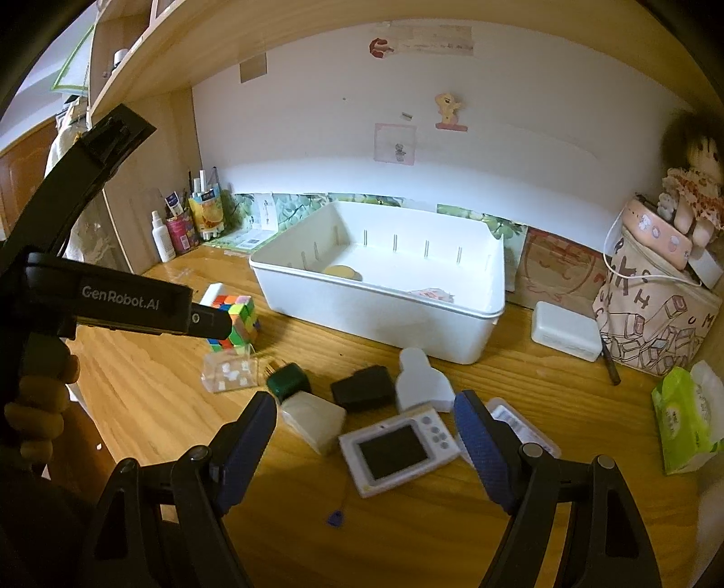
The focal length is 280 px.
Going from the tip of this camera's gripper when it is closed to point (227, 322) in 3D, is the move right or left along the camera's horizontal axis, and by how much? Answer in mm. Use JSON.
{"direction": "left", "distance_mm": 86}

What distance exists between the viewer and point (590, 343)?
0.922ft

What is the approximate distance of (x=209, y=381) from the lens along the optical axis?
10.93 inches

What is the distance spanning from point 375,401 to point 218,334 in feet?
0.527

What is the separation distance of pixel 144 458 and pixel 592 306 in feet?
2.251

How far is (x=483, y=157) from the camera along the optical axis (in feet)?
1.140

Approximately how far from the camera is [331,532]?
17.6 centimetres

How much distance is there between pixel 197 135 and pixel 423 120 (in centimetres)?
60.2

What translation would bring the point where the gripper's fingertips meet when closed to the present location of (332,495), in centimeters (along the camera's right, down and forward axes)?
(-3.0, 11.2, 7.3)

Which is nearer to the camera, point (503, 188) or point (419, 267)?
point (503, 188)

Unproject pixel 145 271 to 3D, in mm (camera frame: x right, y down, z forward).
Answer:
(-564, -124, 539)

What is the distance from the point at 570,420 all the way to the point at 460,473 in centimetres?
14.7

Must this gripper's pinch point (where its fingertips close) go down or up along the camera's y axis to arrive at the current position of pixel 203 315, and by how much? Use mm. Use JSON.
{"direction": "up", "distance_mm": 39}

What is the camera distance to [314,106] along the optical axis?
15.58 inches

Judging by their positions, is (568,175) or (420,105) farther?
(420,105)

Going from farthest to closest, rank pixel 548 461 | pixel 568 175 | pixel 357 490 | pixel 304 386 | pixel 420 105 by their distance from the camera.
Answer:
1. pixel 420 105
2. pixel 568 175
3. pixel 304 386
4. pixel 357 490
5. pixel 548 461

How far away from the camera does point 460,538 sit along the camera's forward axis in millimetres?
165

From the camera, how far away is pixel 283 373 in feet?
0.845

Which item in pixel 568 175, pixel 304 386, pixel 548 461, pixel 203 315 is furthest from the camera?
pixel 568 175

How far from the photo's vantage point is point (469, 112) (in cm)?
31.0

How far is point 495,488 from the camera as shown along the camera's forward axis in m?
0.069

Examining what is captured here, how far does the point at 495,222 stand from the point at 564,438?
0.333m

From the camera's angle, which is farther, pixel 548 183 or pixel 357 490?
pixel 548 183

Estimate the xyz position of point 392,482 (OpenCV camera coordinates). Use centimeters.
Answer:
(2.0, 12.4, 18.7)

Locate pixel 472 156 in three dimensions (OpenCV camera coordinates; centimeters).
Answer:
(16.2, -25.1, 35.4)

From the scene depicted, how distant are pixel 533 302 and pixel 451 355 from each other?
201mm

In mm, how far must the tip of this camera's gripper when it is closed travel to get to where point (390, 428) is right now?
112
